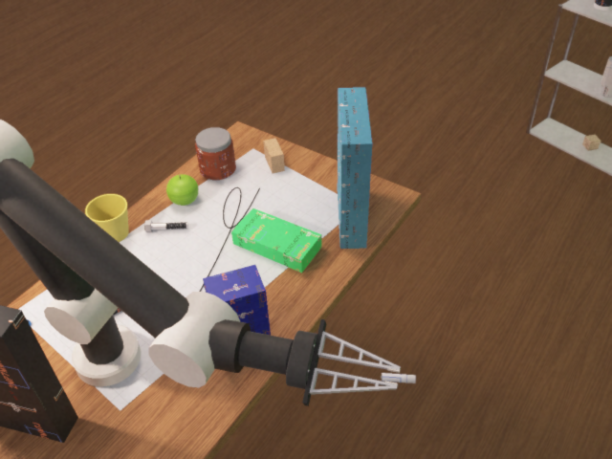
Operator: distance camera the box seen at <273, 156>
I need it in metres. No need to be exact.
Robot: 1.6 m
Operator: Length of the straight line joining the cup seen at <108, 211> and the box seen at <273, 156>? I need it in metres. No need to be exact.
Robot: 0.4 m
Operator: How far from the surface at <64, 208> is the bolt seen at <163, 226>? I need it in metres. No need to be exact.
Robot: 0.5 m
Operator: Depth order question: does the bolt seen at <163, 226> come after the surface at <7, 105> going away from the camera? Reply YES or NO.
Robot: NO
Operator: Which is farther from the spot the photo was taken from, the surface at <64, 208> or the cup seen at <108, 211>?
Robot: The cup seen at <108, 211>
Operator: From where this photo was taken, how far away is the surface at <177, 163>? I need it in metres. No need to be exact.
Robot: 3.0 m
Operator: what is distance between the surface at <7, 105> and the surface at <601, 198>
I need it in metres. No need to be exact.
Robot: 2.9 m
